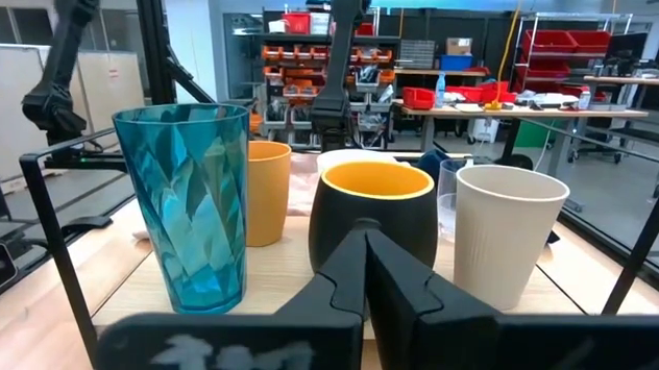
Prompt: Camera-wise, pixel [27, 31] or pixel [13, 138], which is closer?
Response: pixel [13, 138]

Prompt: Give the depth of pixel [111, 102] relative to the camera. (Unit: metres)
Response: 3.58

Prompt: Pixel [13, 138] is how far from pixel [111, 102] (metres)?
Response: 1.07

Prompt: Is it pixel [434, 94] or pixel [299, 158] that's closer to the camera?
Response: pixel [299, 158]

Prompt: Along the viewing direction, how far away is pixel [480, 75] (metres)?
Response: 3.81

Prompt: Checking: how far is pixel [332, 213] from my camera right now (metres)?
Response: 0.24

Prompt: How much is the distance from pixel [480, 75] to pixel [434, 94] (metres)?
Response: 1.96

